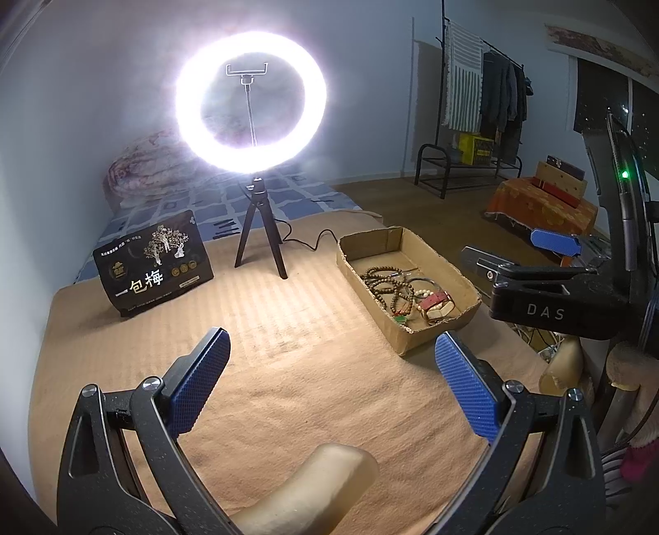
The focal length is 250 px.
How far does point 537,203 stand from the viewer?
3.716 feet

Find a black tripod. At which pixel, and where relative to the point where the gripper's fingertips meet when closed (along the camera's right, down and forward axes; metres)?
(268, 231), offset (-0.121, -0.091, 0.362)

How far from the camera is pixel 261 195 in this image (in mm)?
468

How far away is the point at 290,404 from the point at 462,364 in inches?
10.94

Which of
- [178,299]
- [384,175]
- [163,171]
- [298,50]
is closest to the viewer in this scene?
[298,50]

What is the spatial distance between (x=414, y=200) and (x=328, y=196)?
41.45 inches

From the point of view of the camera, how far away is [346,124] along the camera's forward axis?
1742mm

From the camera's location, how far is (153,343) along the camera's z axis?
0.35 meters

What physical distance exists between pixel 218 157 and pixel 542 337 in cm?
114.2

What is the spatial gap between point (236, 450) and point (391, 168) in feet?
7.43

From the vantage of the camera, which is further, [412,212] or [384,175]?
[384,175]

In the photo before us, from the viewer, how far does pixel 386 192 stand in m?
1.86

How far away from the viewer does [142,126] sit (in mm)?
1040

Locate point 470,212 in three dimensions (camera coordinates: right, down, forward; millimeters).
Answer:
(1001, -333, 1595)

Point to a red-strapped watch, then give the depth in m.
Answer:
[437,303], 0.367 m

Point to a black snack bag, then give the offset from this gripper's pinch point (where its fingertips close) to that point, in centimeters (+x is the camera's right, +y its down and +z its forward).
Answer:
[155,264], offset (-34.0, -2.6, 27.9)

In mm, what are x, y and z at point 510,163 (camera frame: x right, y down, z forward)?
(1989, -1057, 2142)

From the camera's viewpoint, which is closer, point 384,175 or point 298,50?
point 298,50

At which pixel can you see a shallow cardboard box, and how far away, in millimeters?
[446, 266], 449 millimeters

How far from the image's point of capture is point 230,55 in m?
0.28

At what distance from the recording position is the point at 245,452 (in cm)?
23.0
